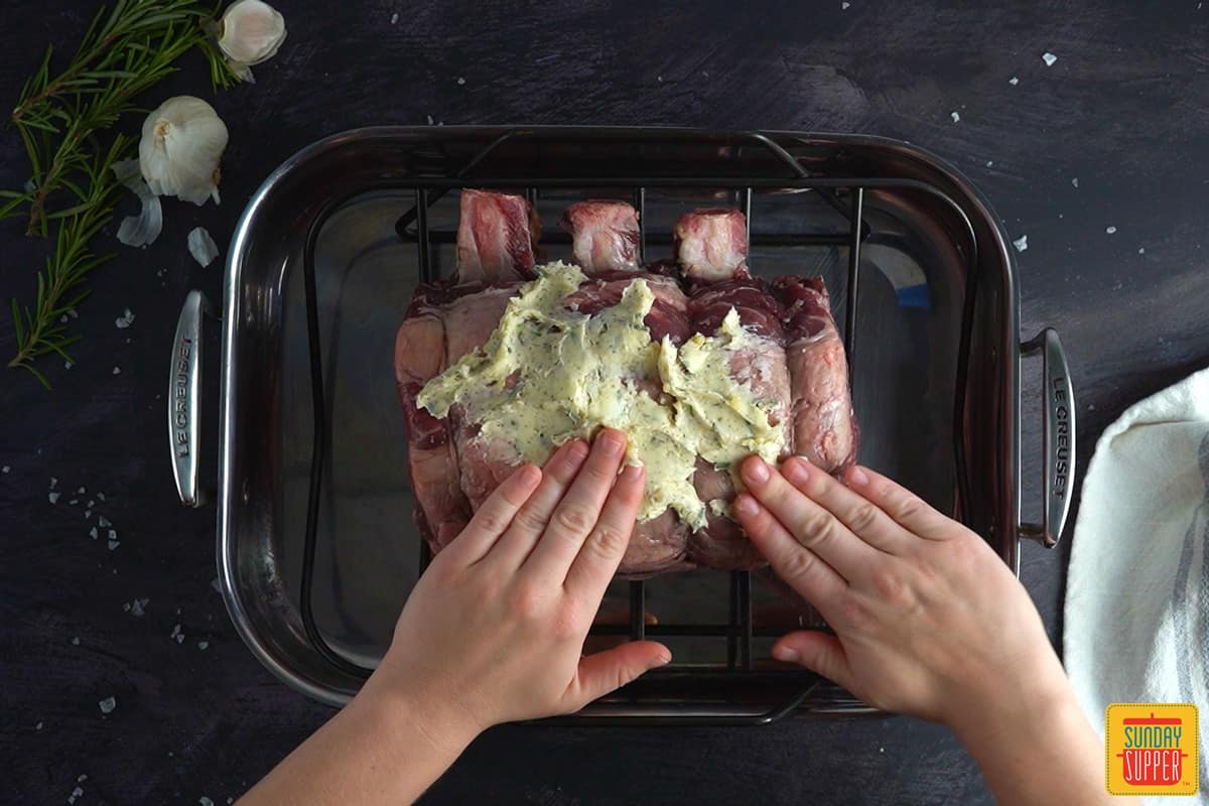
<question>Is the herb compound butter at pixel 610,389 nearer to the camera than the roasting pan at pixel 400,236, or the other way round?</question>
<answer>The herb compound butter.</answer>
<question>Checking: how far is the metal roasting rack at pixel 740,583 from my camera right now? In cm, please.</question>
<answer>65.4 cm.</answer>
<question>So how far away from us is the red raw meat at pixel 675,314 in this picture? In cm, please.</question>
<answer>59.0 cm.</answer>
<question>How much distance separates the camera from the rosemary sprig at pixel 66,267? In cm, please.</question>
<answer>69.0 cm.</answer>
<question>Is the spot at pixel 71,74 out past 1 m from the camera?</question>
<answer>No.</answer>
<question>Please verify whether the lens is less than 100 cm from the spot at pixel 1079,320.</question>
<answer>Yes.</answer>
